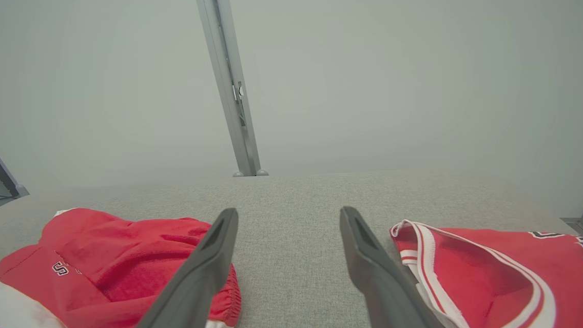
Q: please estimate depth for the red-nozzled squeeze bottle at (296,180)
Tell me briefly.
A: I can't spot any red-nozzled squeeze bottle.
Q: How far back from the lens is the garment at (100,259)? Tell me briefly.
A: Depth: 0.244 meters.
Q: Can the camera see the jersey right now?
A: yes
